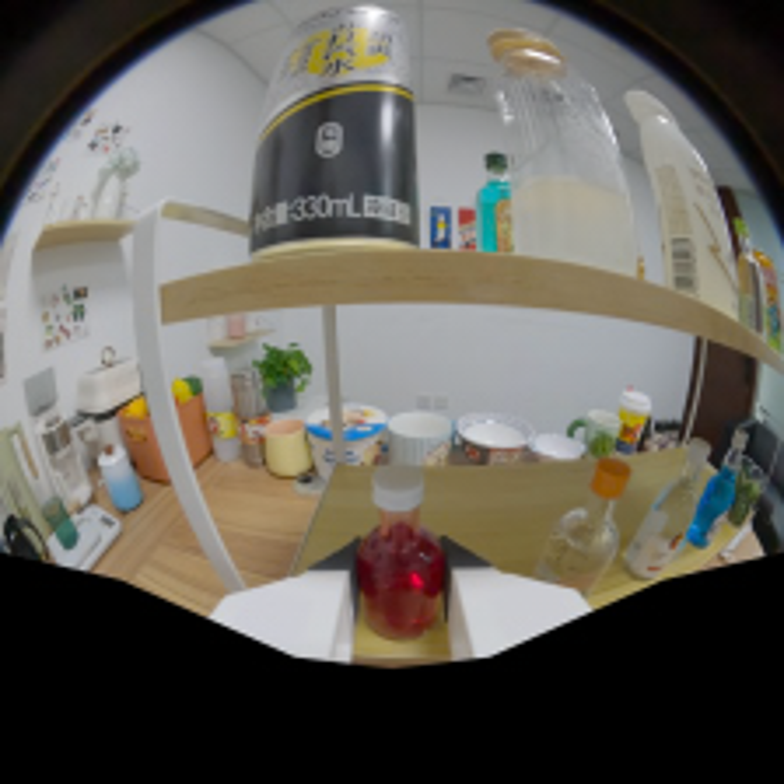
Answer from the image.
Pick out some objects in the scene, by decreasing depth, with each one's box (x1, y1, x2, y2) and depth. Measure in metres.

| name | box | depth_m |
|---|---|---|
| green potted plant | [256, 343, 312, 413] | 1.243 |
| white ceramic bowl | [532, 434, 584, 462] | 0.550 |
| white plastic bottle | [203, 357, 242, 462] | 0.548 |
| yellow cup | [266, 420, 312, 480] | 0.523 |
| white and blue bucket | [304, 402, 388, 480] | 0.489 |
| orange basket | [119, 396, 214, 483] | 0.429 |
| clear glass bottle | [476, 154, 514, 252] | 0.166 |
| bottle with orange cap | [536, 458, 630, 595] | 0.103 |

